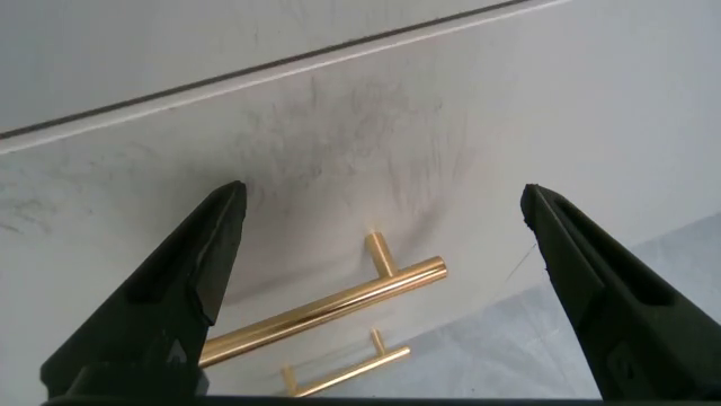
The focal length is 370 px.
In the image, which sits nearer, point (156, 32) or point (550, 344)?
point (156, 32)

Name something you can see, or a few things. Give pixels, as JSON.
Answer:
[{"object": "handle", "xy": [327, 302]}]

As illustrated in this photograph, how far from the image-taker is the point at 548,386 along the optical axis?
568mm

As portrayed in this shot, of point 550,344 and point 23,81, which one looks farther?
point 550,344

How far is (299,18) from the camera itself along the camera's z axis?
0.357 ft

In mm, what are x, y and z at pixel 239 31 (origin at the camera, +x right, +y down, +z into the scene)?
(-34, -49, 104)

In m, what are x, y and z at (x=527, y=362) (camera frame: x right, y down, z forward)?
(0.273, 0.259, 0.588)

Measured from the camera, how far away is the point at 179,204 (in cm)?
14.0

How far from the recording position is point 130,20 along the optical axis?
9.2 cm

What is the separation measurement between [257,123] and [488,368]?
599mm

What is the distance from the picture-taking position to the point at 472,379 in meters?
0.581

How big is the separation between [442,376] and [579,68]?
1.759 ft

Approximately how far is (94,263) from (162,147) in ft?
0.219

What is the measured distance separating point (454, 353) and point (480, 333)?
57 mm

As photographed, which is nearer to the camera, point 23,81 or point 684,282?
point 23,81

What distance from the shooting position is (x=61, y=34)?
8.7 centimetres

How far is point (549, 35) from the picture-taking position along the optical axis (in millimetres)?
153

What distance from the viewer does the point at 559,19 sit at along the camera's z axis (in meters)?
0.149
